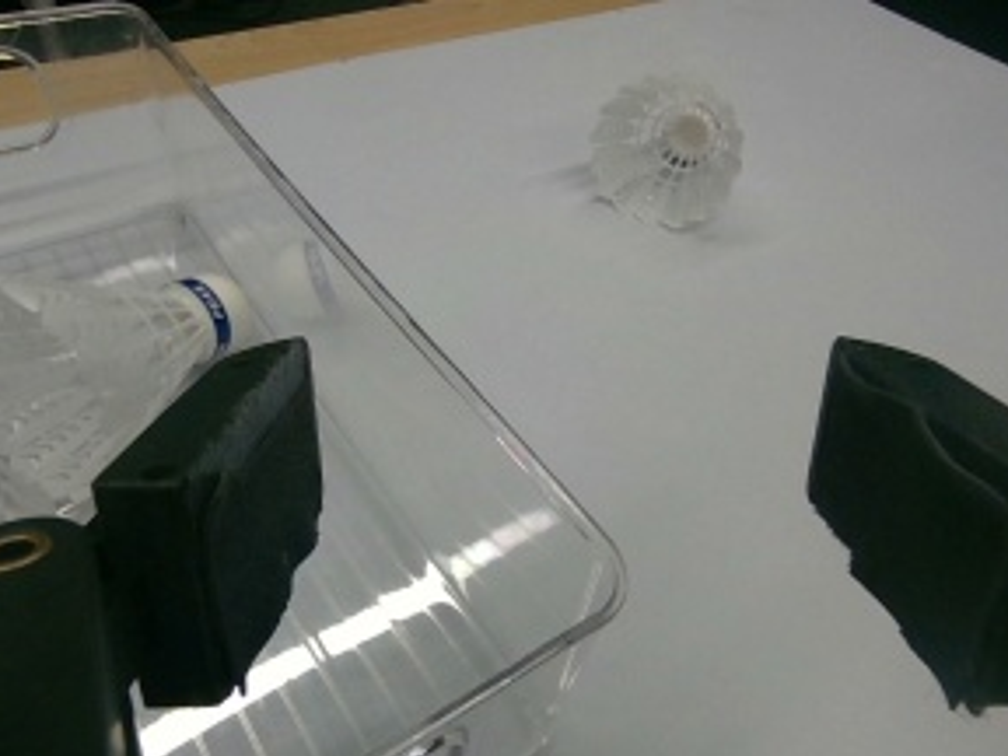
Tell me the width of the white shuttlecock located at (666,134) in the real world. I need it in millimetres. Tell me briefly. The white shuttlecock located at (666,134) is roughly 62 millimetres across.
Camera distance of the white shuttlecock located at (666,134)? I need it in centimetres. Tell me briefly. The camera is separated from the white shuttlecock located at (666,134) by 32.5 centimetres.
